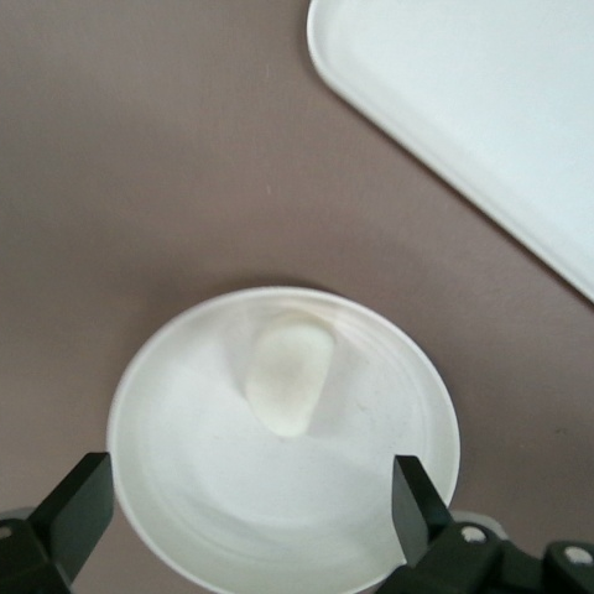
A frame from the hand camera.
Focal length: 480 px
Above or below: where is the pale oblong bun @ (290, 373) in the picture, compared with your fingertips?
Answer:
The pale oblong bun @ (290, 373) appears above the fingertips in the picture.
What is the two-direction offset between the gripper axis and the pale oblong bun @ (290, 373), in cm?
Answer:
To center the pale oblong bun @ (290, 373) on the tool axis, the gripper moves 1.4 cm to the right and 2.1 cm up.
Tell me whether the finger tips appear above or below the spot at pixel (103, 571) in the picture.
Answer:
In the picture, the finger tips are above the spot at pixel (103, 571).
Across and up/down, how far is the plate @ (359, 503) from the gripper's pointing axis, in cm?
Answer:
To line the gripper up with the plate @ (359, 503) in its own frame, it should move 5.7 cm to the right and 7.0 cm down.
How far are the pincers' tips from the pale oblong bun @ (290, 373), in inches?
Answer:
Distance is 3.1 in.
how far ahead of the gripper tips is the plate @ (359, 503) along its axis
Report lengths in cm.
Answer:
12.0 cm or so.
